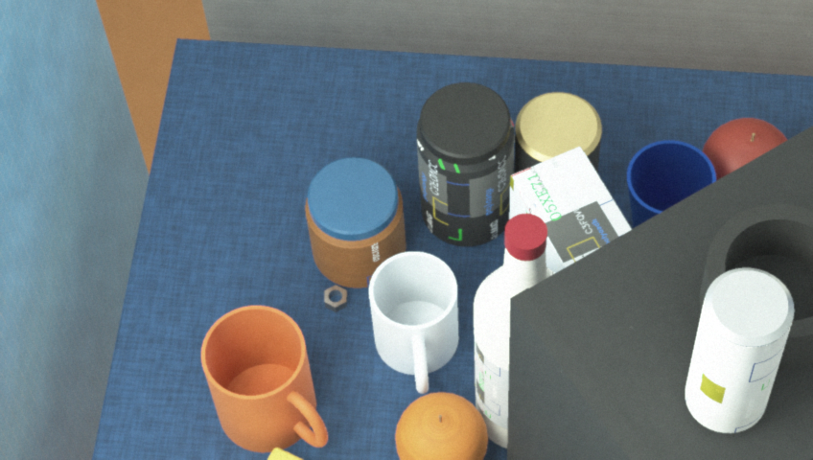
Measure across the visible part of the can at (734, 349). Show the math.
Actual size ≈ 5.2 cm
Edges: (696, 337), (779, 363)
Size in the image = √((779 − 696)² + (363 − 337)²) = 87 px
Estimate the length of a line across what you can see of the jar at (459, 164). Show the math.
Actual size ≈ 8.0 cm
Edges: (418, 164), (513, 164)
Size in the image = 513 − 418 = 95 px
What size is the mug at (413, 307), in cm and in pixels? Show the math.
Actual size ≈ 11.5 cm
Edges: (411, 252), (416, 387)
Size in the image = √((416 − 411)² + (387 − 252)²) = 135 px
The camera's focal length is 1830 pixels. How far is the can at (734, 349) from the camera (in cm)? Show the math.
Distance from the camera = focal length × actual size ÷ size in the image = 1830 × 5.2 ÷ 87 = 109.4 cm
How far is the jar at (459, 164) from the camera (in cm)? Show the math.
Distance from the camera = focal length × actual size ÷ size in the image = 1830 × 8.0 ÷ 95 = 154.1 cm
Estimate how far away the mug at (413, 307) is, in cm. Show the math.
Distance from the camera = focal length × actual size ÷ size in the image = 1830 × 11.5 ÷ 135 = 155.9 cm
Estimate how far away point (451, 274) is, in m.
1.523
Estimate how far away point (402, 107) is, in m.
1.714
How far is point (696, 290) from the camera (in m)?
1.245
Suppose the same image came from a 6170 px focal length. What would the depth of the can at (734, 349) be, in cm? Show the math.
Distance from the camera = focal length × actual size ÷ size in the image = 6170 × 5.2 ÷ 87 = 368.8 cm
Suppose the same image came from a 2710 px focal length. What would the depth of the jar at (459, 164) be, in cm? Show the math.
Distance from the camera = focal length × actual size ÷ size in the image = 2710 × 8.0 ÷ 95 = 228.2 cm
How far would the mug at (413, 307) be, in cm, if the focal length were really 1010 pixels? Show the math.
Distance from the camera = focal length × actual size ÷ size in the image = 1010 × 11.5 ÷ 135 = 86.0 cm
